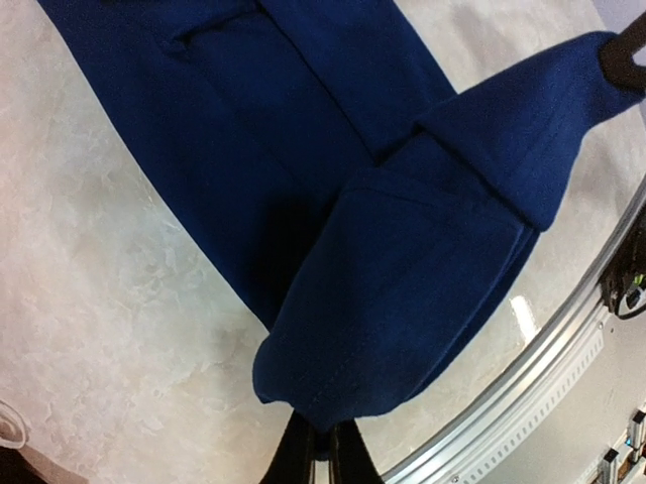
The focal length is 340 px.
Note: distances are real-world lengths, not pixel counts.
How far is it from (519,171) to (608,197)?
36.0 centimetres

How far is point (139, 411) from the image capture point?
227 mm

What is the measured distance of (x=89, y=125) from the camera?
19.5 cm

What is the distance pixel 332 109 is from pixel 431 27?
0.405ft

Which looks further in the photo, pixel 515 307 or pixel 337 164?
pixel 515 307

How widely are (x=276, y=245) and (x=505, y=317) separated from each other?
23.4cm

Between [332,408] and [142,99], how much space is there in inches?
8.35

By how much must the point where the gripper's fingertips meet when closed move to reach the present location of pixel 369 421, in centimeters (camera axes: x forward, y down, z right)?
(18.4, 11.4, 4.4)

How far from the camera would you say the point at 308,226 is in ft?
0.766

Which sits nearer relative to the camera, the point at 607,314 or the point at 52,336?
the point at 52,336

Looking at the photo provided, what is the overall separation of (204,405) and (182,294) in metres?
0.094

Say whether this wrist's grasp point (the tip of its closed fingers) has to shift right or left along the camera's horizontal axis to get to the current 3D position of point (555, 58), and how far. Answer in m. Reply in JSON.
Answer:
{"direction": "right", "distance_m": 0.095}

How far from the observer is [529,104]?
0.107m

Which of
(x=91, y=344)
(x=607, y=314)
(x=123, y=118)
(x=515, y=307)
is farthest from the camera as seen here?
(x=607, y=314)

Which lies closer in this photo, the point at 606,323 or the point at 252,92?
the point at 252,92

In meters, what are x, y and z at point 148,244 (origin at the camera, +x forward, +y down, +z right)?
(0.216, 0.005, -0.118)

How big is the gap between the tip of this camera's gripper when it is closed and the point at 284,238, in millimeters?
150

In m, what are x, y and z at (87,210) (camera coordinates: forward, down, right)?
(0.202, -0.019, -0.163)

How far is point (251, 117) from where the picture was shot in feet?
0.711

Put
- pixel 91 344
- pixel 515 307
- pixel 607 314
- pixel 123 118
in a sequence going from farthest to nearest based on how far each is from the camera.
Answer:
pixel 607 314 → pixel 515 307 → pixel 91 344 → pixel 123 118

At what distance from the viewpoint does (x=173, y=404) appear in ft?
0.766

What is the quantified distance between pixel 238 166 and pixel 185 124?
4.6 cm

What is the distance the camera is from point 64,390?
0.688 feet

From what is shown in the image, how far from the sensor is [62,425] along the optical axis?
21.1 centimetres

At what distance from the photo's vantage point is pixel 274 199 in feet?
0.744

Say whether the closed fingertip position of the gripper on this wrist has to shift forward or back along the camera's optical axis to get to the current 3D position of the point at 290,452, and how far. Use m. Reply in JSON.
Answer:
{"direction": "back", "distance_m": 0.028}

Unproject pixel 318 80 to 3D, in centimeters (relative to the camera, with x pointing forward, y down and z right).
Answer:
(22.4, -11.0, -0.1)
